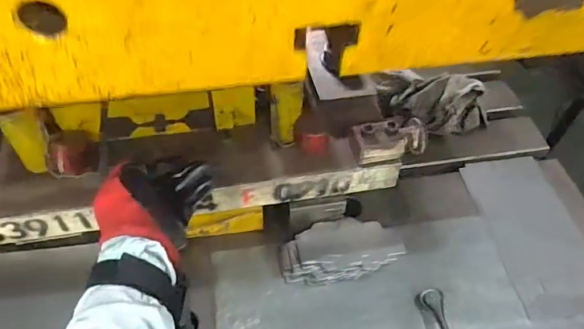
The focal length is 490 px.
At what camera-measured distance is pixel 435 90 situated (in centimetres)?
80.5

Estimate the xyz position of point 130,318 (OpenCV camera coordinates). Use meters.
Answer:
(-0.115, 0.111, 0.349)

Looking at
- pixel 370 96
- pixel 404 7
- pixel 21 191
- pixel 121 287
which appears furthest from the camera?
pixel 370 96

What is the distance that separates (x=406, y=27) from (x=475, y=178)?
531 mm

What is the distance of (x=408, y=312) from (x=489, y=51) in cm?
40.4

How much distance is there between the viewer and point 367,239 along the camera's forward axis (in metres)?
0.646

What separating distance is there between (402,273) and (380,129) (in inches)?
8.33

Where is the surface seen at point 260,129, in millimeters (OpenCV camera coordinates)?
(-41, -45, 653)

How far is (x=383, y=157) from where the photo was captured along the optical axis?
60.0 cm

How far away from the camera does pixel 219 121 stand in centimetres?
64.2

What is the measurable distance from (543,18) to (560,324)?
0.471m

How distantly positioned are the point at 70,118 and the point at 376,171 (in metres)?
0.379

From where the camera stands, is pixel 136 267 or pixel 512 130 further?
pixel 512 130

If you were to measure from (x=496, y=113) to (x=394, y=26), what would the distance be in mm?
650

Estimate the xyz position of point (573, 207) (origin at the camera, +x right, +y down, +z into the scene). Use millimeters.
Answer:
(430, 67, 723)

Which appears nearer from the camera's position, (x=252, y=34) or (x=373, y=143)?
(x=252, y=34)

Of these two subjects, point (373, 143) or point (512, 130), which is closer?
point (373, 143)

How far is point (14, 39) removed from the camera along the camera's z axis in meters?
0.262

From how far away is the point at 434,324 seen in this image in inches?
23.83

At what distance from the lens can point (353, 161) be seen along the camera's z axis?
24.09 inches

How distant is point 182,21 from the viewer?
0.271 m

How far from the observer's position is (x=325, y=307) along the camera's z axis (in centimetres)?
63.5

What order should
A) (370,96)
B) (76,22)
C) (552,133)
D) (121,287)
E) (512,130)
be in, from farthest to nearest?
1. (552,133)
2. (512,130)
3. (370,96)
4. (121,287)
5. (76,22)
